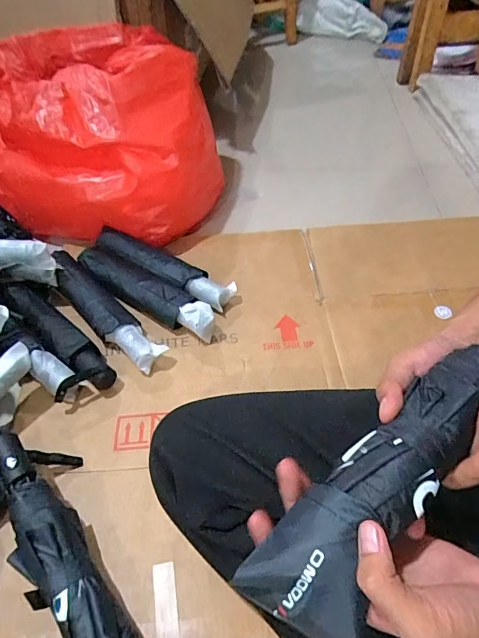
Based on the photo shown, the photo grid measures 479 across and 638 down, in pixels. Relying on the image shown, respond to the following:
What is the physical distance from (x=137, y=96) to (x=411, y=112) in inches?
31.39

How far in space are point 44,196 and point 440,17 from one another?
3.524 ft

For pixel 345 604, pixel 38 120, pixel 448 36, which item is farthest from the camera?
pixel 448 36

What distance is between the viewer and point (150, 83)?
2.407 ft

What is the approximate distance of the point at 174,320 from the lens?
2.235 ft

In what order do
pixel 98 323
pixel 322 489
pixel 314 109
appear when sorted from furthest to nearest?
pixel 314 109 > pixel 98 323 > pixel 322 489

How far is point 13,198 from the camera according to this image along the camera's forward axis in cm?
81.8

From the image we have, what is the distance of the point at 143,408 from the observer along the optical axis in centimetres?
60.1

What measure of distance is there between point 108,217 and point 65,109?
19.1 cm

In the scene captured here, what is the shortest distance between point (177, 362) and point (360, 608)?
0.44m

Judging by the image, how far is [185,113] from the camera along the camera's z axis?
78.5cm

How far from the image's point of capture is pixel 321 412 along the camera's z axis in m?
0.45

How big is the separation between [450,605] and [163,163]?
0.69m

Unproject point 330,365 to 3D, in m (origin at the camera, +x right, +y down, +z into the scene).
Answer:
(0.134, 0.068, 0.638)

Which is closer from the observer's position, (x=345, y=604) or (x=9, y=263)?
(x=345, y=604)

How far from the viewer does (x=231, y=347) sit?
0.67 m

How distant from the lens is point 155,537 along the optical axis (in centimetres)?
49.3

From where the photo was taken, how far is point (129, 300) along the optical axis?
69.8 centimetres

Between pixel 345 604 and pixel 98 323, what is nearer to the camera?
pixel 345 604

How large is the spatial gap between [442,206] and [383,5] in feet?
3.13

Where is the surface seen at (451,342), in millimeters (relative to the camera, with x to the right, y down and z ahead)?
(174, 20, 356)

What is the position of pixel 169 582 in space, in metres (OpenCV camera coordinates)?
(-0.075, 0.282, 0.464)
